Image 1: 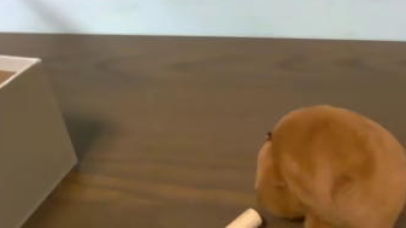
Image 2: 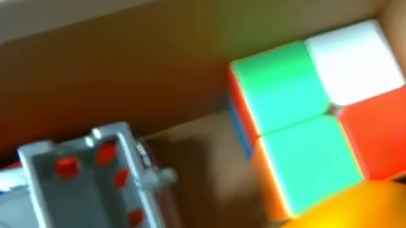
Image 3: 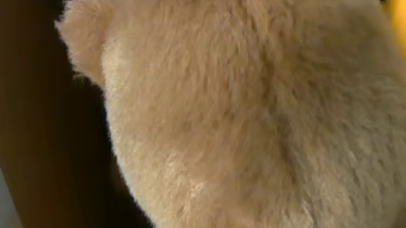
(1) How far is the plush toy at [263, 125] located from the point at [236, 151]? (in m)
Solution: 0.007 m
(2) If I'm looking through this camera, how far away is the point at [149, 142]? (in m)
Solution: 0.073 m
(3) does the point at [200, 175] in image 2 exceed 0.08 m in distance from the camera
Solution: yes
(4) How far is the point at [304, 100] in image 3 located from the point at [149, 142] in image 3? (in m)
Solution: 0.029 m
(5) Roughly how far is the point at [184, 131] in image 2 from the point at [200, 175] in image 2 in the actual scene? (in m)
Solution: 0.019 m
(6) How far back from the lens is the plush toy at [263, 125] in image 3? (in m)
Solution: 0.068 m
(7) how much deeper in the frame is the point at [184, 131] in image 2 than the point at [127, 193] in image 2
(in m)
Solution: 0.043 m
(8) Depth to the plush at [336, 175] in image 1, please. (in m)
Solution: 0.233 m
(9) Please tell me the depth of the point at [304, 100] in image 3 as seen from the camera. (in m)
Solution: 0.067 m
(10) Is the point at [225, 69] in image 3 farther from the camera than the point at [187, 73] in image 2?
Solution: no
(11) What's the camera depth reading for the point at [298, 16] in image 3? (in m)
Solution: 0.068 m
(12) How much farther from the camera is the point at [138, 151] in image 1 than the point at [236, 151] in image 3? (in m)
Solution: 0.315 m
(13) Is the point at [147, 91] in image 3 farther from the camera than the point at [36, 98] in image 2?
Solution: no
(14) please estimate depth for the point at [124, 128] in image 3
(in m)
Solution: 0.076 m
